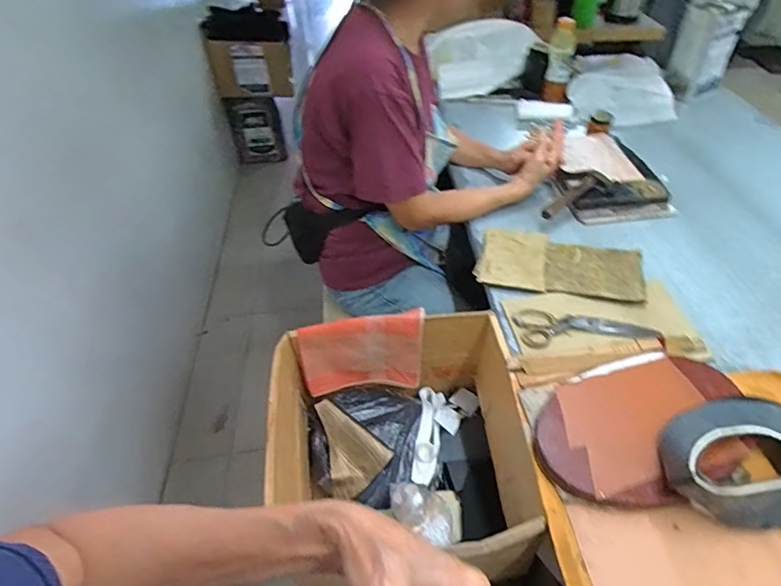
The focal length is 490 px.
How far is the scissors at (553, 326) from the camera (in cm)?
79.2
